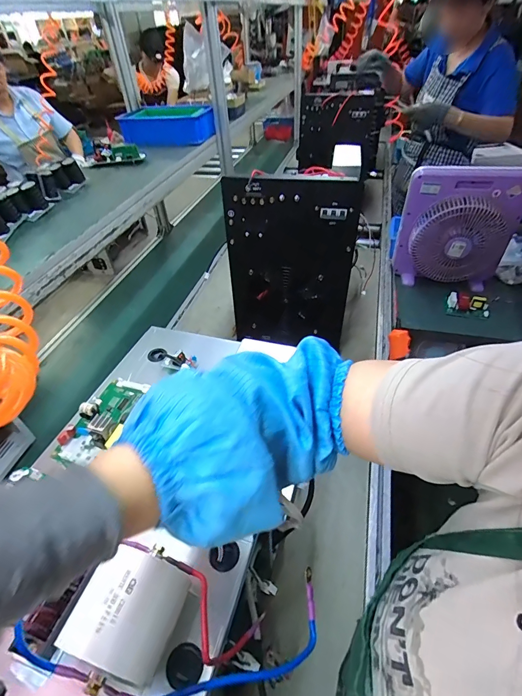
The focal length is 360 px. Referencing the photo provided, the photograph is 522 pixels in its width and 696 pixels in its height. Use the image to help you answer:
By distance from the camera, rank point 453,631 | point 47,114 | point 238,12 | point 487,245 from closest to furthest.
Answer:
point 453,631 < point 487,245 < point 47,114 < point 238,12

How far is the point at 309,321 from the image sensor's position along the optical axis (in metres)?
0.924

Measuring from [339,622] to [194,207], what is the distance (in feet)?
5.125

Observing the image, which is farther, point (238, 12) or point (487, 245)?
point (238, 12)

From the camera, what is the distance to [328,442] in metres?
0.260

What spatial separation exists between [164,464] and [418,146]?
1.627 meters

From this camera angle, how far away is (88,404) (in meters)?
0.456

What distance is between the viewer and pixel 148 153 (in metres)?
1.057

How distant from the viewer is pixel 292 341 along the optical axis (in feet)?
3.185

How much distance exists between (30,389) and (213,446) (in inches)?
8.08

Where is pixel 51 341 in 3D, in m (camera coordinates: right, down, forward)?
(-0.675, -0.020, 1.162)

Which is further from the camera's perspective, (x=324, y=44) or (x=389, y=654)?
(x=324, y=44)

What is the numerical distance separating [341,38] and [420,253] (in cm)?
172.5

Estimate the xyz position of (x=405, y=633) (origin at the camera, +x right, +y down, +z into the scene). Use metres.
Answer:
(0.088, 0.174, 0.219)

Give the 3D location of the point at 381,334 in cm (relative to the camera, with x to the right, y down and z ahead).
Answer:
(34.4, -3.9, 102.9)

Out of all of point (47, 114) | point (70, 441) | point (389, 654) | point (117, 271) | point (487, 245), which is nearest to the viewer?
point (389, 654)

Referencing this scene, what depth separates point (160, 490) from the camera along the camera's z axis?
0.196m

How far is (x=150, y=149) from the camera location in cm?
105.7

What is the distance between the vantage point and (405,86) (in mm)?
1357

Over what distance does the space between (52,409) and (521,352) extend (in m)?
1.148

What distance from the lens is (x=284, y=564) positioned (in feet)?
2.057

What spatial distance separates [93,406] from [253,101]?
166.4 centimetres

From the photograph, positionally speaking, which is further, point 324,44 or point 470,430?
point 324,44
